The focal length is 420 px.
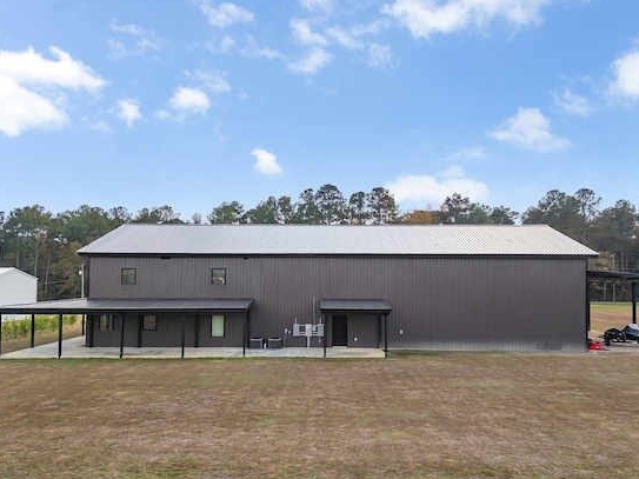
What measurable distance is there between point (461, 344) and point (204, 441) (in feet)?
59.5

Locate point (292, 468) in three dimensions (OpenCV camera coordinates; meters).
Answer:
(-0.55, 4.62, 8.45)

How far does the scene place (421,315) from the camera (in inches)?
966

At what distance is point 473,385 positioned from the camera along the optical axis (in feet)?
51.0

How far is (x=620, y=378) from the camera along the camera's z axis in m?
17.2

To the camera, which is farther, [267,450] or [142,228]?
[142,228]

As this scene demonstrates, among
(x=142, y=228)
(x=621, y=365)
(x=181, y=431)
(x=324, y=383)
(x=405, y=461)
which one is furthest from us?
(x=142, y=228)

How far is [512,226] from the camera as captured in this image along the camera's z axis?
30489mm

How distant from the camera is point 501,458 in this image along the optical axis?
904 centimetres

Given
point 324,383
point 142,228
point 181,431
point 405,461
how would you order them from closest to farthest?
point 405,461 → point 181,431 → point 324,383 → point 142,228

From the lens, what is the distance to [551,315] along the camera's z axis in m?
24.7

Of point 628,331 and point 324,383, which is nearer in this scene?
point 324,383

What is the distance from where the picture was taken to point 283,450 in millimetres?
9407

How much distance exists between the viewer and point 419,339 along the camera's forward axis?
80.0 ft

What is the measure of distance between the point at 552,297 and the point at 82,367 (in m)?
25.0

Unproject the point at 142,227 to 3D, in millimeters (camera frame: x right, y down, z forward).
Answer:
(-12370, -791, 29316)

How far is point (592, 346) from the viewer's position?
80.5ft

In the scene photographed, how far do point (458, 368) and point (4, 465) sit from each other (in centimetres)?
1613

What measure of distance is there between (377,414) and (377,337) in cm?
1256

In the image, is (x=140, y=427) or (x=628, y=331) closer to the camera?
(x=140, y=427)

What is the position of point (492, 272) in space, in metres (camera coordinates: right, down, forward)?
(10.17, 1.97, 24.78)

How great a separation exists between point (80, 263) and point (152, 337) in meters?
53.8

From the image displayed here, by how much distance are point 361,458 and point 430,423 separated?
10.2 ft
